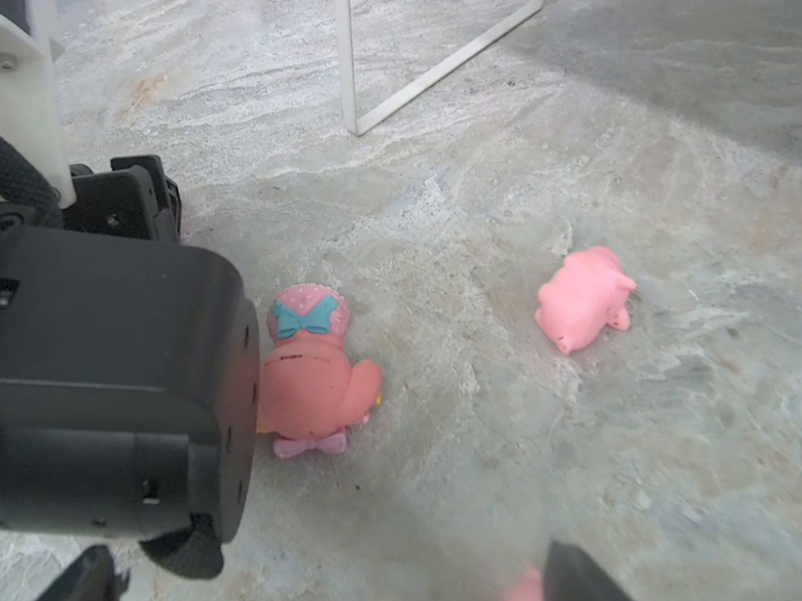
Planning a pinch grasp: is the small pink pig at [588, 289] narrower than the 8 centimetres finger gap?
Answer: Yes.
